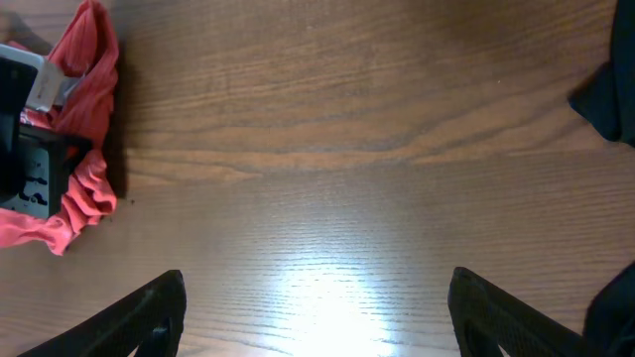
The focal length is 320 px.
**Question:** gripper pushed 10 centimeters where it points... still short of the small dark cloth seen at (602, 100)? Yes or no?
**Answer:** Yes

**Question:** To point the jaws dead-on at the small dark cloth seen at (602, 100), how much should they move horizontally and vertically in the gripper's own frame?
**Answer:** Adjust 21.2 centimeters right and 2.5 centimeters up.

